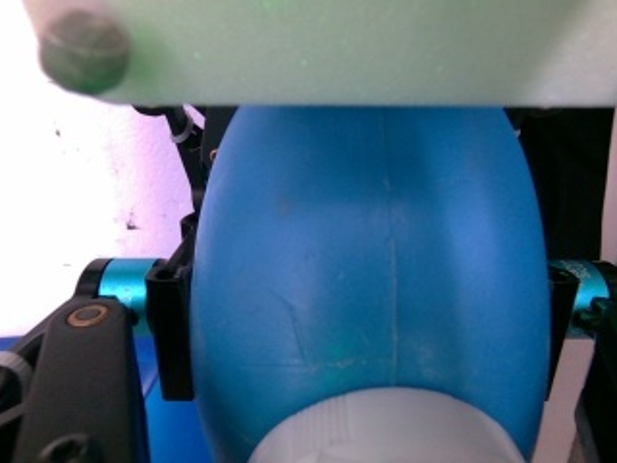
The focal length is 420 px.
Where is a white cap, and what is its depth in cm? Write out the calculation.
Location: (390, 425)
Endpoints: (278, 425), (498, 425)
Span in pixels = 498 - 278 = 220 px
Physical span ≈ 3.1 cm
Distance from the camera = focal length * physical span / span in pixels = 420 * 3.1 / 220 = 5.9 cm
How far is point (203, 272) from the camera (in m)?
0.07
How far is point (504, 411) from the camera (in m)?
0.06
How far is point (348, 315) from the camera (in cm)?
6.1
